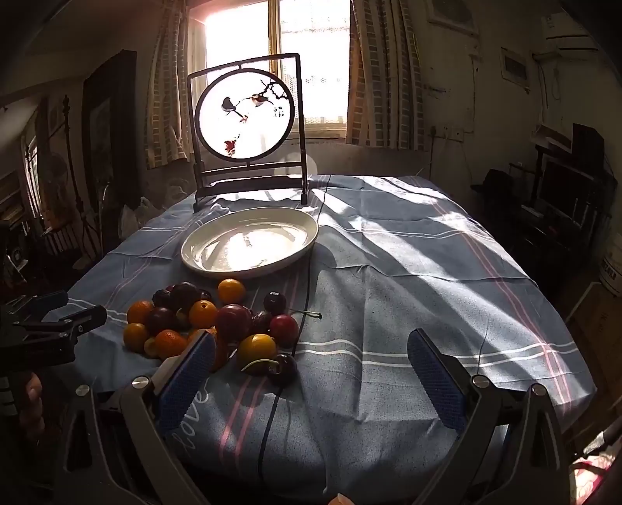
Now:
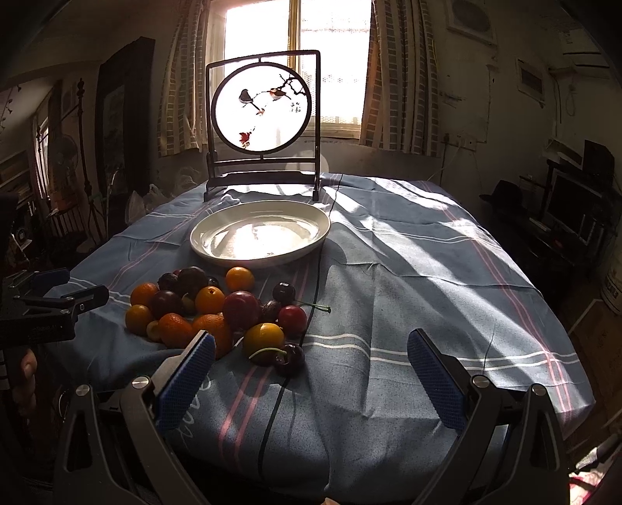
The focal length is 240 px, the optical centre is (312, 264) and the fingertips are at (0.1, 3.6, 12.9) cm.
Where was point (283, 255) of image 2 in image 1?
[273, 264]
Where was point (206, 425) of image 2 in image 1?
[206, 436]
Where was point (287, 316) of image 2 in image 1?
[278, 326]
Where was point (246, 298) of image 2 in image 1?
[237, 311]
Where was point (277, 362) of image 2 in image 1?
[270, 372]
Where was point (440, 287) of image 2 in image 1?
[432, 285]
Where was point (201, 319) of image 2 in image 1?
[195, 334]
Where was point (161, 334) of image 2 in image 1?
[158, 350]
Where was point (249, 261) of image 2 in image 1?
[239, 272]
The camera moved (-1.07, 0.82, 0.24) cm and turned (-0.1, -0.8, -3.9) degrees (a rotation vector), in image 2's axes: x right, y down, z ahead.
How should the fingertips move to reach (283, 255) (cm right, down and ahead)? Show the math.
Same point in image 1: (273, 264)
Lens distortion: small
Corrected for the turn = (273, 264) rotated by (0.1, 0.8, 3.9) degrees = (277, 261)
Shift in x = 277 - 283 = -6 px, too small to triangulate
Depth: about 32.6 cm
Right of the camera = (x - centre x) * depth / focal length = (283 - 312) * 32.6 / 240 = -3.9 cm
Down from the camera = (y - centre y) * depth / focal length = (255 - 264) * 32.6 / 240 = -1.2 cm
From the fingertips = (right, down, depth) - fingertips = (-3.9, -1.2, 32.6) - (0.1, 3.6, 12.9) = (-4.0, -4.8, 19.7) cm
Between the fingers? no
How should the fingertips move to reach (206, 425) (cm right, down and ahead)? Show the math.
Same point in image 1: (206, 436)
Lens distortion: too large to triangulate
Depth: about 14.5 cm
Right of the camera: about -8.5 cm
Down from the camera: about 12.8 cm
From the fingertips = (right, down, depth) - fingertips = (-8.5, 12.8, 14.5) - (0.1, 3.6, 12.9) = (-8.6, 9.2, 1.6) cm
Between the fingers? no
